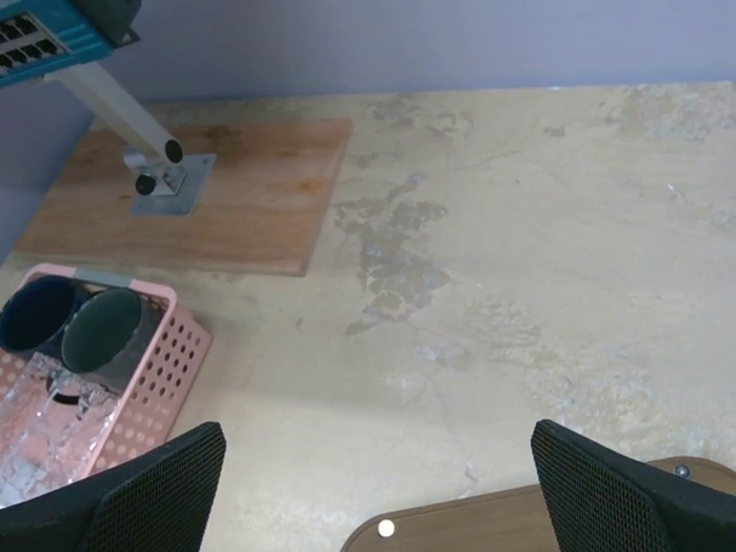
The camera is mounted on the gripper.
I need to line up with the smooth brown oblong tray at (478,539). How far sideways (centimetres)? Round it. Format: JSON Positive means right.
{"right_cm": 7}
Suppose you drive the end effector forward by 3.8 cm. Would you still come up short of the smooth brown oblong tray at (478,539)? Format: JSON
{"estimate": true}
